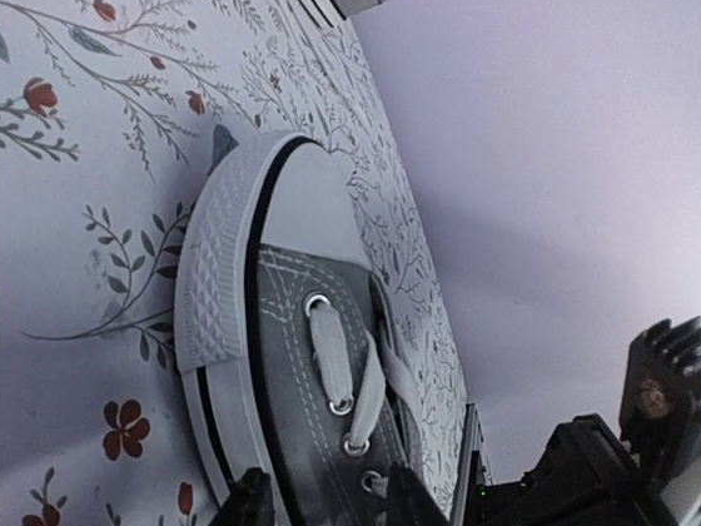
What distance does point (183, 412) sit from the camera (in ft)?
0.379

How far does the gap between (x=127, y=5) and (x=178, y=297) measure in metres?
0.117

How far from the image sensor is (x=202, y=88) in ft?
0.553

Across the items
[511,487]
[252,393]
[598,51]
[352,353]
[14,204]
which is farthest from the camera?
[598,51]

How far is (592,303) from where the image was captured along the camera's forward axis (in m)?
0.597

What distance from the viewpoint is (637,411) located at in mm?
120

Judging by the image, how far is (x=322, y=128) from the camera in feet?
1.006

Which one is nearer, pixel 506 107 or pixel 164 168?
pixel 164 168

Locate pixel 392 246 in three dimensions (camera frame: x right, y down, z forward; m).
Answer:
(0.040, -0.016, 0.409)

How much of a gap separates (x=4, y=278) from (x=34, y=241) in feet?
0.043

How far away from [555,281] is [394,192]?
1.021ft

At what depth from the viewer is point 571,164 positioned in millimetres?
564

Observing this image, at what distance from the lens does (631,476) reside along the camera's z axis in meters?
0.136

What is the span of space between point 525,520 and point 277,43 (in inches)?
12.03

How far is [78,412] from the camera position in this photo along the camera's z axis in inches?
3.25

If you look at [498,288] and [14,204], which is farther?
[498,288]

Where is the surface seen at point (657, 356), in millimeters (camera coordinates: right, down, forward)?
(93, 27, 104)

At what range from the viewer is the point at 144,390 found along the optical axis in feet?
0.342

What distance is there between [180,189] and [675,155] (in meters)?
0.682

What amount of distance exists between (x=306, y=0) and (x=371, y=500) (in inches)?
16.17

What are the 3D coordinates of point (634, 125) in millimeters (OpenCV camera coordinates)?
(427, -205, 523)

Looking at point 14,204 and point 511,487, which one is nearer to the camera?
point 14,204

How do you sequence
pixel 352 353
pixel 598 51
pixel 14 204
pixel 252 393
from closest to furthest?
1. pixel 14 204
2. pixel 252 393
3. pixel 352 353
4. pixel 598 51
